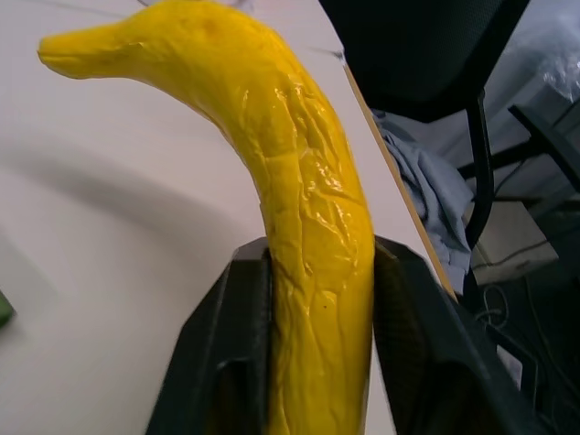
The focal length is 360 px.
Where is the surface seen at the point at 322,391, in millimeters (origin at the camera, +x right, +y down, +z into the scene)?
(6, 32, 66)

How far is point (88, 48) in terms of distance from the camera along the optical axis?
10.0 cm

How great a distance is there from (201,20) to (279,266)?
0.206 ft

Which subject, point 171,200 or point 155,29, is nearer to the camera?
point 155,29

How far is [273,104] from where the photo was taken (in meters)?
0.080

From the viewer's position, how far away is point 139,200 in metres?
0.164

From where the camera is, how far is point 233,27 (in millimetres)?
86

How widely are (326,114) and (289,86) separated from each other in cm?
1.0

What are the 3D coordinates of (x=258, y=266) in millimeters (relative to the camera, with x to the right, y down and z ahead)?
(-6, 10, 71)

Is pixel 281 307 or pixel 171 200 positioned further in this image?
pixel 171 200

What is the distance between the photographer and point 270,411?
0.067 metres

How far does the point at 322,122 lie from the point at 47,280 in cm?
11.9

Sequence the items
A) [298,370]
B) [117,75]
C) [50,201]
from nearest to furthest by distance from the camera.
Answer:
1. [298,370]
2. [117,75]
3. [50,201]

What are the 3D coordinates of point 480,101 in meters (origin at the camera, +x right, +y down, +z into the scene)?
(0.413, -0.252, 0.781)

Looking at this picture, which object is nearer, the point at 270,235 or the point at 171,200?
the point at 270,235

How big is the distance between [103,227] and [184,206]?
0.117ft

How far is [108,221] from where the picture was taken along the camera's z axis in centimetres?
15.3

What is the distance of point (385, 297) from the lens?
74mm

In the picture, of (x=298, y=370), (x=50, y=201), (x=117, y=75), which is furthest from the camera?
(x=50, y=201)

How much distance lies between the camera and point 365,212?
7.9 cm

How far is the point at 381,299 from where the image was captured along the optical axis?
0.250 feet

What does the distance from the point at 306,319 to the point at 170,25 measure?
0.078 m

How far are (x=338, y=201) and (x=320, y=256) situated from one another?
1.2 cm
